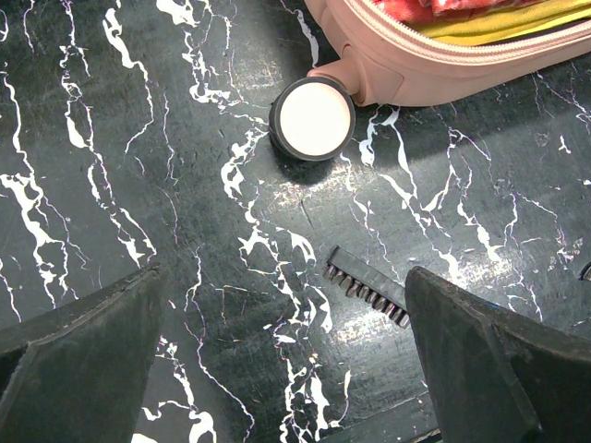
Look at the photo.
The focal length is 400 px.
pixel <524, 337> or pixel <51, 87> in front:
Pixel <524, 337>.
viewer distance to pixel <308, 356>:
294 mm.
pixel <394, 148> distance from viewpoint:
313 mm.
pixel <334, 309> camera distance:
299 mm.
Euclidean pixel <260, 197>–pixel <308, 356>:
125 mm.
